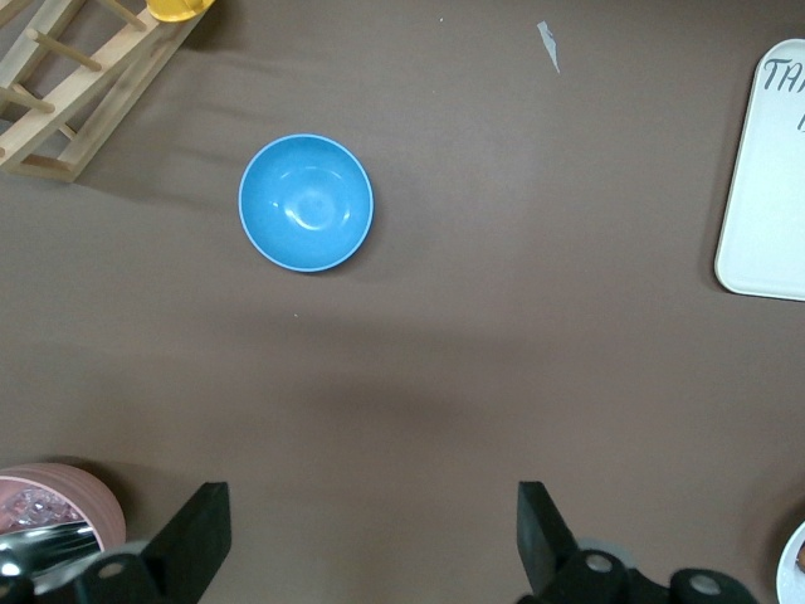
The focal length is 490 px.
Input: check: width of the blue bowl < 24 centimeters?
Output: yes
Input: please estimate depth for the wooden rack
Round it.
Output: About 45 centimeters from the camera.
